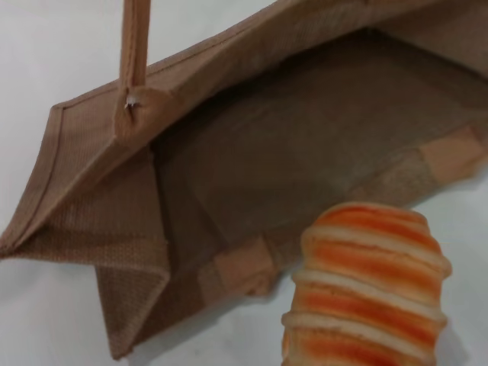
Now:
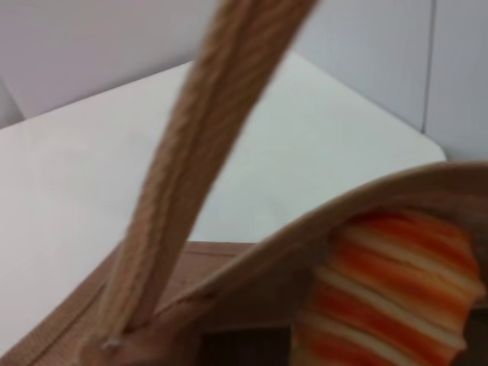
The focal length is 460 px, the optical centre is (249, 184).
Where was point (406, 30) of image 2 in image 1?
out of view
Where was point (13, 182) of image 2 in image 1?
out of view
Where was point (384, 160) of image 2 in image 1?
out of view
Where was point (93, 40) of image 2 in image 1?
out of view
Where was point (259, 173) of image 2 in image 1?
out of view
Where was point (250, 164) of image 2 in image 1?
out of view
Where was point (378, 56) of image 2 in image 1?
out of view
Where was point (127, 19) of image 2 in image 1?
out of view
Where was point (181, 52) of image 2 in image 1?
out of view
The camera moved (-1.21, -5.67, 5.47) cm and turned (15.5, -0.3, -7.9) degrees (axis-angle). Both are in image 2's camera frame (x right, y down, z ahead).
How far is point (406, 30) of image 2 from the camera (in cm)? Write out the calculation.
In image 1: out of view, so can't triangulate
Depth ≈ 44.8 cm
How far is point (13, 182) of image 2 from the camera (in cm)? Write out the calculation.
In image 1: out of view, so can't triangulate
Depth ≈ 53.7 cm
